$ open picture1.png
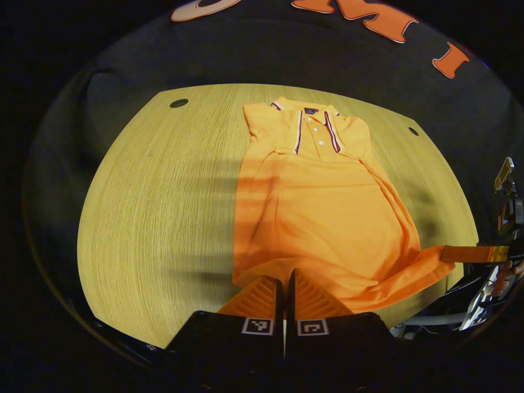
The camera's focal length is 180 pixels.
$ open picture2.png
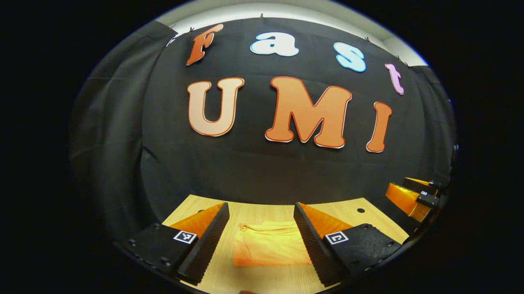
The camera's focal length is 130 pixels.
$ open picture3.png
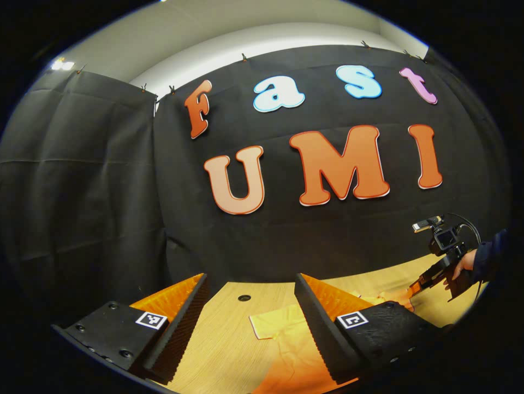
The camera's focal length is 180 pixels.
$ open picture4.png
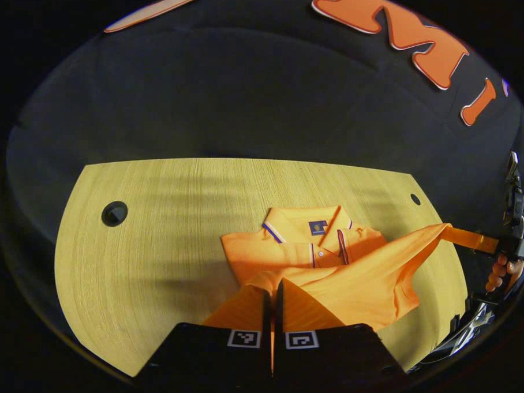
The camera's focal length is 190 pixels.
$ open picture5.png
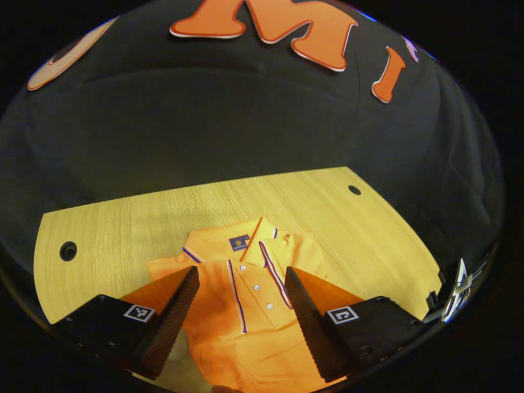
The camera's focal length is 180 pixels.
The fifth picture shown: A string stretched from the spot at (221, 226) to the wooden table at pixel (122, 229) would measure 8.7 inches.
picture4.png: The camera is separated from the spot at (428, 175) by 21.5 inches.
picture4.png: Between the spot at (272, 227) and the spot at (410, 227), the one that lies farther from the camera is the spot at (410, 227).
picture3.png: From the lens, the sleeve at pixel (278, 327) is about 14.5 inches away.
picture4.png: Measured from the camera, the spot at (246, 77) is 8.8 inches away.
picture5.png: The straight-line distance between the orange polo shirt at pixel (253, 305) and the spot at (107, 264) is 11.1 inches.
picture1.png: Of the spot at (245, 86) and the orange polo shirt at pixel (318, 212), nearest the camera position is the orange polo shirt at pixel (318, 212).
